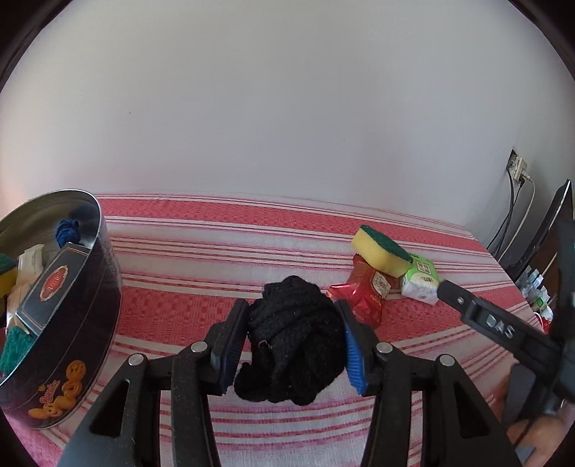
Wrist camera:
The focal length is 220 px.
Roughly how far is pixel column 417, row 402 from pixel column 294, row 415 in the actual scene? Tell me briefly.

Close to 108 millimetres.

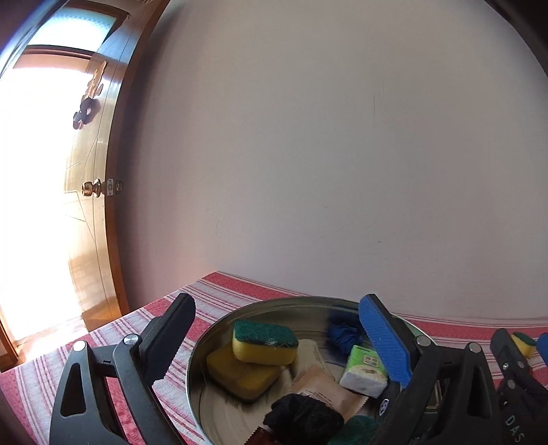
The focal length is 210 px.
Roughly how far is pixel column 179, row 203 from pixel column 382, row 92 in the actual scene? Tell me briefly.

Close to 546 millimetres.

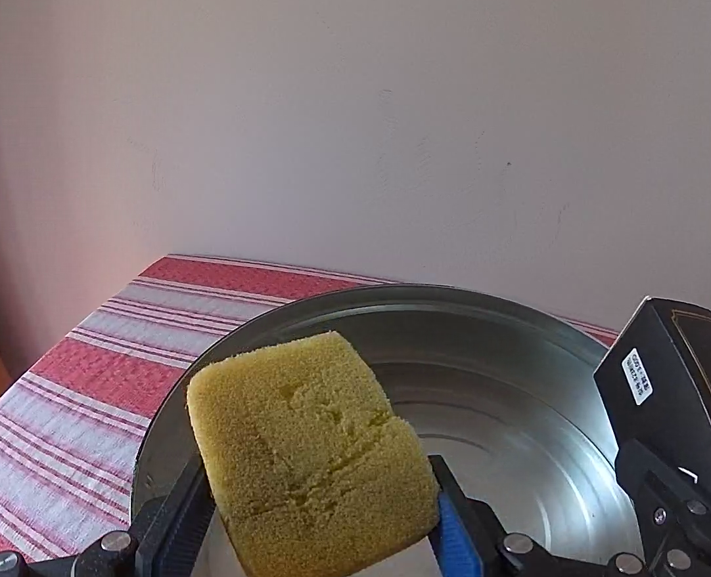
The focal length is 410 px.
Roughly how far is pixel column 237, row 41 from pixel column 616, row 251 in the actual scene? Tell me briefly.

Close to 408 millimetres.

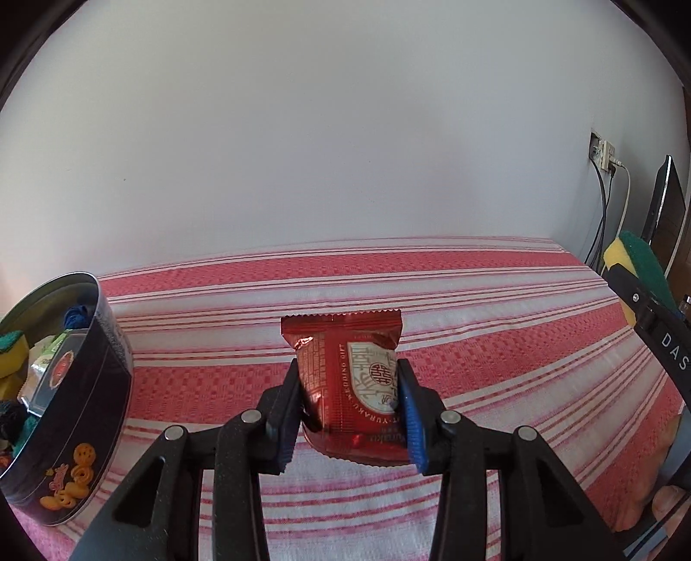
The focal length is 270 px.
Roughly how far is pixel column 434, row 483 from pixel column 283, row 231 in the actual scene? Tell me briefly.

Close to 315 millimetres.

